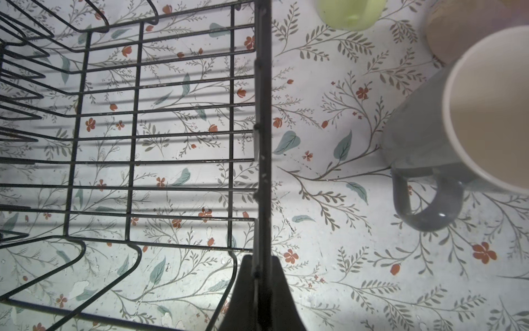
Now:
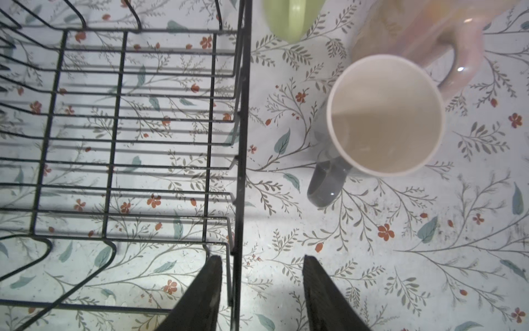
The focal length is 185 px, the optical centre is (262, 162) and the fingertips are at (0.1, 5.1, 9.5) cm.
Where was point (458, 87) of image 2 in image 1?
out of view
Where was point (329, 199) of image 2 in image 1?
[438, 221]
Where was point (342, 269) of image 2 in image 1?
[426, 296]
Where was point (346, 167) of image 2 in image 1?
[463, 179]
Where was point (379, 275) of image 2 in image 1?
[479, 306]
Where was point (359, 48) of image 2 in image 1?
[434, 29]
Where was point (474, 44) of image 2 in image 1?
out of view
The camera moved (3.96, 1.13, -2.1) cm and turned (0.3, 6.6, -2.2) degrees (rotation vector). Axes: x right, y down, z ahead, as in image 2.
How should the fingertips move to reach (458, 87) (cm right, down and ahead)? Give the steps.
Same point in image 1: out of view, so can't triangulate
Depth ≈ 14.7 cm
Right of the camera ≈ 15.6 cm
Down from the camera ≈ -5.5 cm
From the fingertips = (right, down, depth) − fingertips = (15.6, -5.5, 14.7) − (0.1, 5.1, 9.5) = (15.5, -10.6, 5.2) cm
Between the fingers? no
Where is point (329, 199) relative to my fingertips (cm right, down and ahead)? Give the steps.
Same point in image 1: (438, 221)
Lens distortion: small
Without the rotation = (438, 221) rotated by (-0.3, -6.6, 2.2) degrees = (399, 222)
Disparity in x = 399 − 329 = 70 px
Pixels from centre = 399 − 262 = 137 px
Depth = (focal length × move right − pixels from centre × move ahead) ÷ disparity = (185 × 3.96 − 137 × (-2.1)) ÷ 70 = (732.6 − (-287.7)) ÷ 70 = 1020.3 ÷ 70 = 14.6 cm
Right of the camera ≈ 5.3 cm
Down from the camera ≈ 2.7 cm
From the fingertips = (right, down, depth) − fingertips = (5.3, 2.7, 14.6) − (0.1, 5.1, 9.5) = (5.2, -2.4, 5.1) cm
Between the fingers? no
